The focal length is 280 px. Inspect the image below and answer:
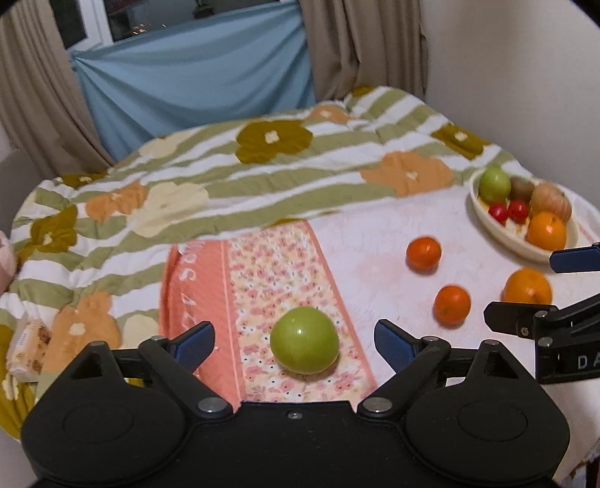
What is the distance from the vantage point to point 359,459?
0.044 metres

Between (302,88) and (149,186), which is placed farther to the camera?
(302,88)

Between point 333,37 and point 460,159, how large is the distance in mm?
776

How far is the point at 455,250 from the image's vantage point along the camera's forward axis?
297 millimetres

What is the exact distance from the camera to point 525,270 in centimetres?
21.5

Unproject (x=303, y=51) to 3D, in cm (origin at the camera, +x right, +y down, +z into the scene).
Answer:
(4.5, -108.3, 114.5)

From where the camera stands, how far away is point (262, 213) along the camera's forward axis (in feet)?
2.273

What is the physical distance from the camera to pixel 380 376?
0.218m

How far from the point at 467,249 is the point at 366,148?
0.597 m

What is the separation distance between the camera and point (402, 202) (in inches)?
14.69

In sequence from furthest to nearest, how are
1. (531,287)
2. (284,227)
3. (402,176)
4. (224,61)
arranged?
(224,61) → (402,176) → (284,227) → (531,287)

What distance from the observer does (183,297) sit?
0.915 feet

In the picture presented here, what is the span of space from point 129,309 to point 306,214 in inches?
18.54

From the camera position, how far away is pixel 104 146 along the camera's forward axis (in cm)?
114.4

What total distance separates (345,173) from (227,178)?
0.344 meters

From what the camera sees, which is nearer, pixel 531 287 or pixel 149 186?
pixel 531 287

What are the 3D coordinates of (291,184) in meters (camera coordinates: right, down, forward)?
(-0.009, -0.209, 0.741)

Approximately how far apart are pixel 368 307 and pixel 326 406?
21.3 cm

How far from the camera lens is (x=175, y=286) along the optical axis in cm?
28.8

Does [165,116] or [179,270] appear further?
[165,116]

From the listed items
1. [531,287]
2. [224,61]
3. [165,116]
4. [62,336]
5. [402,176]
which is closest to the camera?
[531,287]

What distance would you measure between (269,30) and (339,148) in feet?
2.845

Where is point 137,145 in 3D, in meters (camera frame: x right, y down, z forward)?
(-0.839, -0.618, 1.224)
